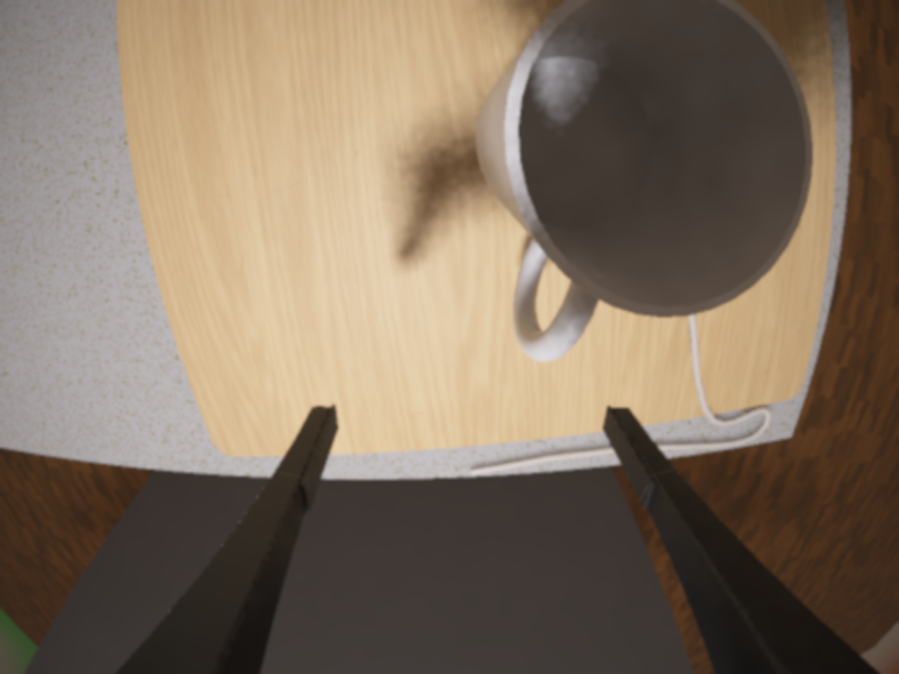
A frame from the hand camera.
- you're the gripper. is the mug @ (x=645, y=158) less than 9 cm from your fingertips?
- No
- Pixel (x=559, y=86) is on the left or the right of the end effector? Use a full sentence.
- To reach pixel (x=559, y=86), the hand has to go right.
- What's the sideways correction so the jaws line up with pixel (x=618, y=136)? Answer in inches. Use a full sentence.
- Seen from the wrist camera, pixel (x=618, y=136) is offset from the fingertips by 2.9 in to the right.
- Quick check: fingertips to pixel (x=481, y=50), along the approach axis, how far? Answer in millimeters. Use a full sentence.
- Looking down the gripper's axis, the fingertips are behind pixel (x=481, y=50) by 98 mm.
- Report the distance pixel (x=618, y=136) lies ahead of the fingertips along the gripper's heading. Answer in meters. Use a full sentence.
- The remaining forward travel before the fingers are even with pixel (x=618, y=136) is 0.094 m.
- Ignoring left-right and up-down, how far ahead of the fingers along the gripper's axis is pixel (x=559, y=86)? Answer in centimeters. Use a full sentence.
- Ignoring sideways offset, pixel (x=559, y=86) is ahead of the fingertips along the tool axis by 9.4 cm.
